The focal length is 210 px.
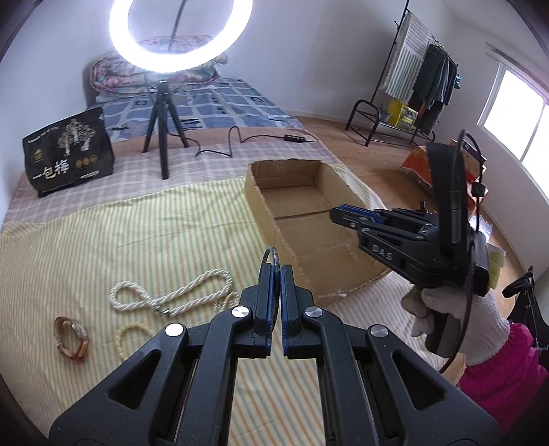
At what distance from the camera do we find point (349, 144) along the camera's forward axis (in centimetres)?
162.1

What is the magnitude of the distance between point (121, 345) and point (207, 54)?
47.0cm

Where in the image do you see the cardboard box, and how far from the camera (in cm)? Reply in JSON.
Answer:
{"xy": [261, 202], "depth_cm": 30.1}

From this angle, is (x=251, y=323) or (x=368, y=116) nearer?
(x=251, y=323)

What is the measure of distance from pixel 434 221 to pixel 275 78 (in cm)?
175.1

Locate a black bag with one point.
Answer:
(69, 158)

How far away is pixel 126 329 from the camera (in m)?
0.180

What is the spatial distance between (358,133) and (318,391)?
206.6 cm

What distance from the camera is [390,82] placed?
1402 mm

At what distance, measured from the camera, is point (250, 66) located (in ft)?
4.349

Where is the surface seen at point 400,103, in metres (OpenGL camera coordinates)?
(1.263, 1.147, -1.635)

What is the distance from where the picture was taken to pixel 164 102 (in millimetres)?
333

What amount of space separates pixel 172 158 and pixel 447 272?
51.0cm

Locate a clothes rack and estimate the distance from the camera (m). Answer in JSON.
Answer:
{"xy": [422, 82], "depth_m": 1.422}

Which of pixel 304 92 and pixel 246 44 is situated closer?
pixel 246 44

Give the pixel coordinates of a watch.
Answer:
(72,338)

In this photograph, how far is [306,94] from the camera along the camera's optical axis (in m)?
1.691

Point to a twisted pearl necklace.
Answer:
[178,295]

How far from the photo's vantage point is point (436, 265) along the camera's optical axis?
111 mm

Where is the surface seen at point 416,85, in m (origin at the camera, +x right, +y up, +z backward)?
(1.455, 1.352, -1.491)

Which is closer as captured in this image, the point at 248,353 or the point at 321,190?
the point at 248,353

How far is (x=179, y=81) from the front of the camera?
0.850 m
